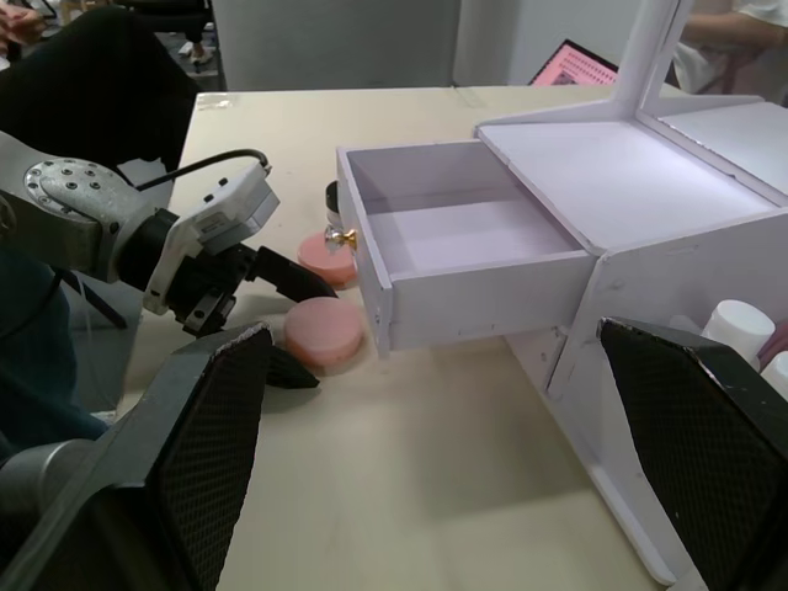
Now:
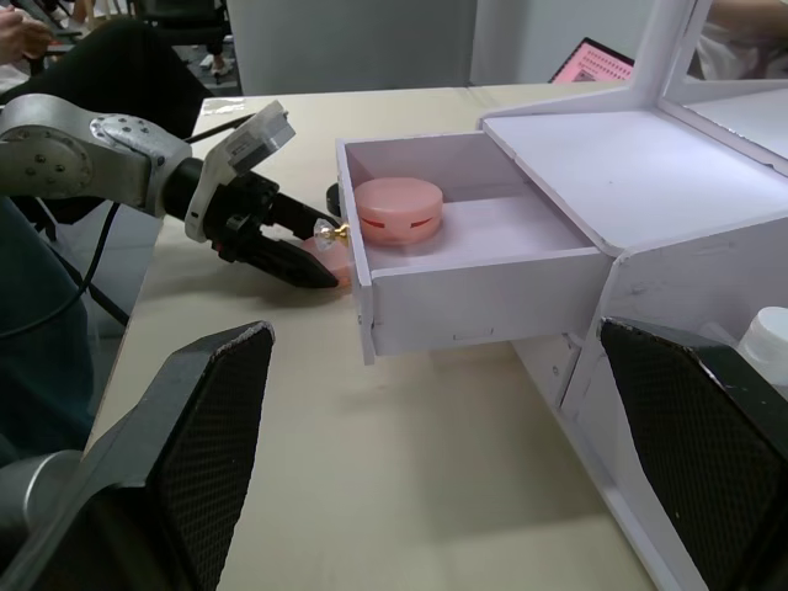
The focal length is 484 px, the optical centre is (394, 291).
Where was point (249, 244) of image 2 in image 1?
moved
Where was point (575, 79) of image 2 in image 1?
[556, 80]
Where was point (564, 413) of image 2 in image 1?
[550, 395]
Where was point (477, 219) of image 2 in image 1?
[472, 221]
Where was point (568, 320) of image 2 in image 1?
[557, 313]
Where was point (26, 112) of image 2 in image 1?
moved
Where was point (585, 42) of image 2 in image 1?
[566, 44]
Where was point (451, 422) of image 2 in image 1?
[451, 407]
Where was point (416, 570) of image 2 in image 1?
[425, 536]
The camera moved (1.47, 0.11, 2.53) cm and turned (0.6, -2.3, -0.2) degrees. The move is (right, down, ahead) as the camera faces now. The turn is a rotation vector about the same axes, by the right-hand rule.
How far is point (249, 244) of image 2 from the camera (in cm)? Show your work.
Match in image 1: it moved, so can't triangulate
Depth by eye ~ 34.2 cm
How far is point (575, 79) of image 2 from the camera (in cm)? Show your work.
Match in image 1: (556, 80)
Lens distortion: small
Corrected for the turn = (556, 80) rotated by (-0.6, 2.3, 0.2) degrees = (578, 84)
Disparity in y = 84 - 79 = 5 px, too small to triangulate
Depth by eye ~ 114.8 cm
